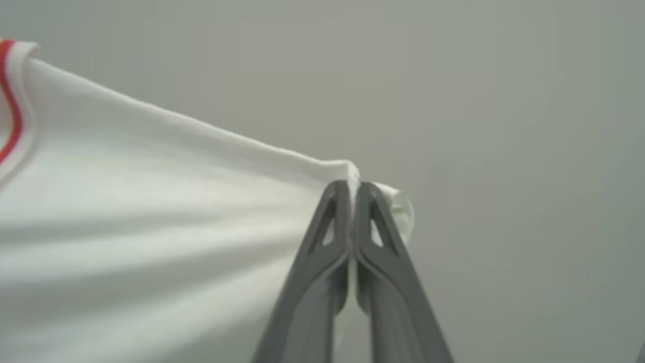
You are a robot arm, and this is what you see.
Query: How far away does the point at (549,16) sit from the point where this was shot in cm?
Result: About 35.2 cm.
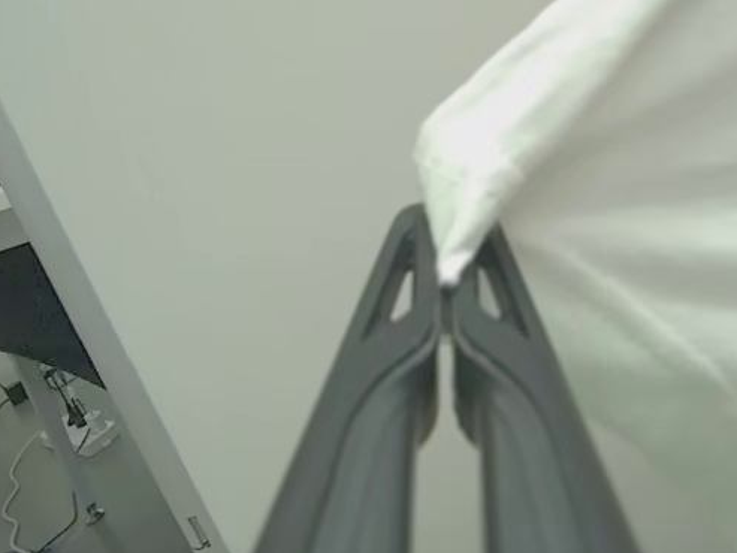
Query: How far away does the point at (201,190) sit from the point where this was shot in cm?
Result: About 52.9 cm.
